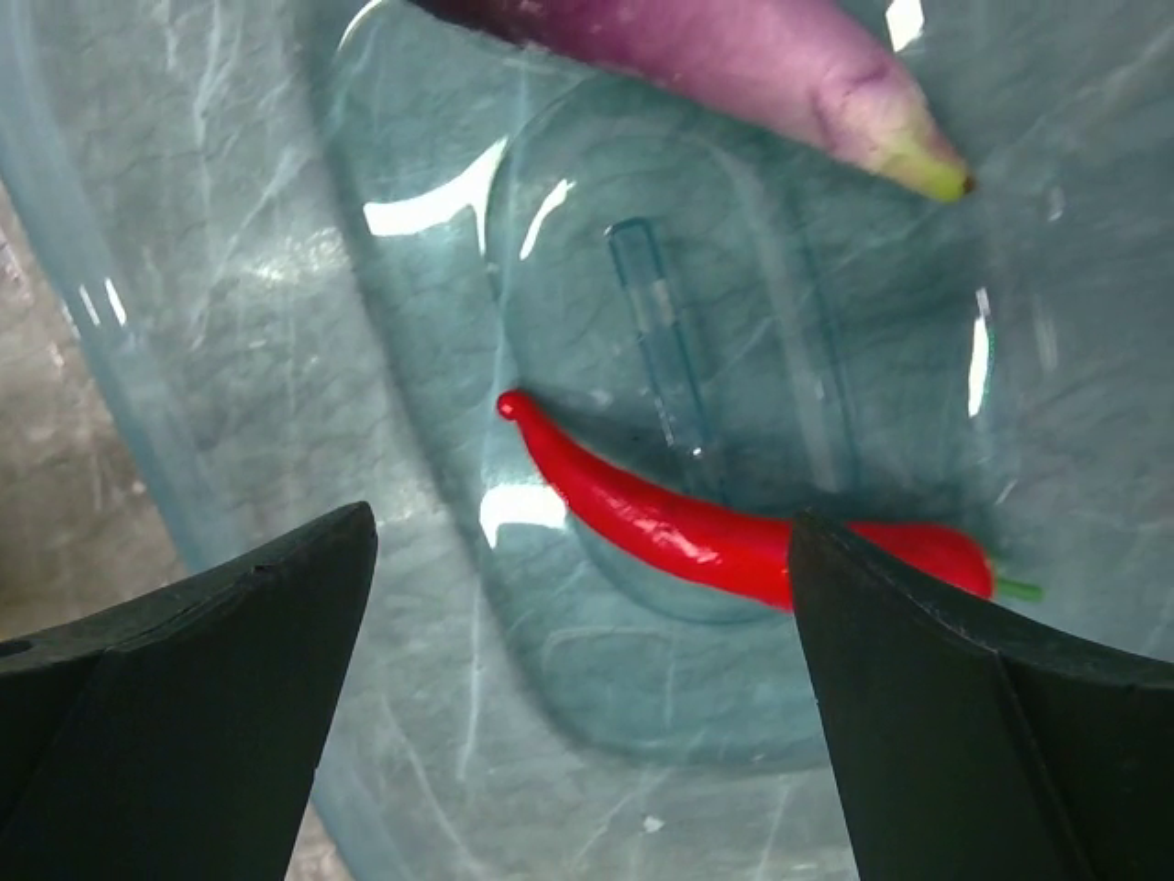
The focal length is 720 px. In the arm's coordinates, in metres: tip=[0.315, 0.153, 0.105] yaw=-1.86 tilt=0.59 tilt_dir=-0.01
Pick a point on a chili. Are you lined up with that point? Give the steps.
Chili: pixel (734, 533)
Where the gripper would land: (639, 407)
Error right in the image ≈ 0.033 m
Error up in the image ≈ -0.028 m
Image right, in the arm's axes = (cos(yaw), sin(yaw)) = (cos(-1.86), sin(-1.86)) = (-0.285, -0.958)
Image up, in the arm's axes = (-sin(yaw), cos(yaw)) = (0.958, -0.285)
Move = error right * image right + error up * image up = 0.033 * (-0.285, -0.958) + (-0.028) * (0.958, -0.285) = (-0.036, -0.024) m
Goal = tip + move = (0.315, 0.153) + (-0.036, -0.024) = (0.279, 0.129) m
Distance to move = sqrt((-0.036)^2 + (-0.024)^2) = 0.043 m
Lined up (within 0.02 m)? 0.043 >= 0.02, so no
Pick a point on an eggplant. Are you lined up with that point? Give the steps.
Eggplant: pixel (734, 55)
Where the gripper would land: (639, 407)
Error right in the image ≈ 0.026 m
Error up in the image ≈ 0.098 m
Image right, in the arm's axes = (cos(yaw), sin(yaw)) = (cos(-1.86), sin(-1.86)) = (-0.285, -0.958)
Image up, in the arm's axes = (-sin(yaw), cos(yaw)) = (0.958, -0.285)
Move = error right * image right + error up * image up = 0.026 * (-0.285, -0.958) + 0.098 * (0.958, -0.285) = (0.086, -0.053) m
Goal = tip + move = (0.315, 0.153) + (0.086, -0.053) = (0.401, 0.100) m
Distance to move = sqrt(0.086^2 + (-0.053)^2) = 0.101 m
Lined up (within 0.02 m)? 0.101 >= 0.02, so no
